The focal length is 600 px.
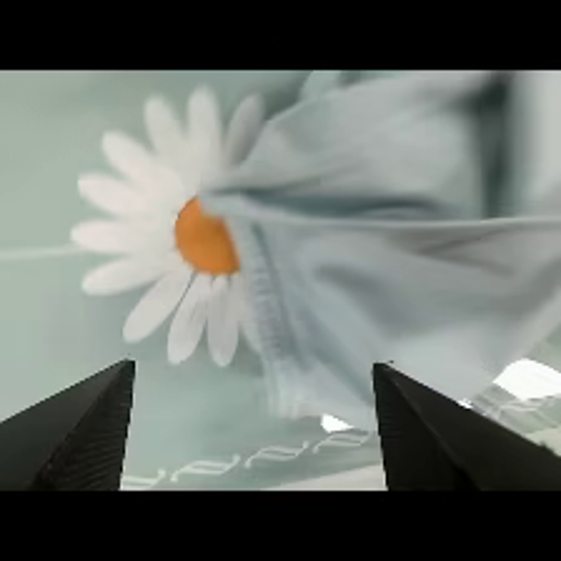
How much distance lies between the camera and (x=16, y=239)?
0.24 m

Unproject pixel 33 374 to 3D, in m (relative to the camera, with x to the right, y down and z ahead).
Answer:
(-0.095, 0.035, 0.252)

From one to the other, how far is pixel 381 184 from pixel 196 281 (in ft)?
0.31

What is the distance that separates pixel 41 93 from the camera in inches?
9.22

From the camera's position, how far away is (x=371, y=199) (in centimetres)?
27.6

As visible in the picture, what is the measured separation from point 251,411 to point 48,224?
4.96 inches

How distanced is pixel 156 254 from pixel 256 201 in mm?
49

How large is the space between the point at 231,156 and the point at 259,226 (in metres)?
0.03

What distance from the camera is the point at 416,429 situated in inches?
3.84

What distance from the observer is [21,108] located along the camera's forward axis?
23.3 cm

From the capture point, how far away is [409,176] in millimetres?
278

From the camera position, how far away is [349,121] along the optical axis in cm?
26.2

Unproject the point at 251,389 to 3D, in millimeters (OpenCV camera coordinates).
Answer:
(-5, 47, 285)

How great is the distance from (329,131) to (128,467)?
0.17 m

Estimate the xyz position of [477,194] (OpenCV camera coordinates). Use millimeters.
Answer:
(105, -47, 293)

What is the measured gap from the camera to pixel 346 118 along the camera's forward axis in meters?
0.26

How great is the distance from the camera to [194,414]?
279mm

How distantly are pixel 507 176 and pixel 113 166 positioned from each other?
7.44 inches
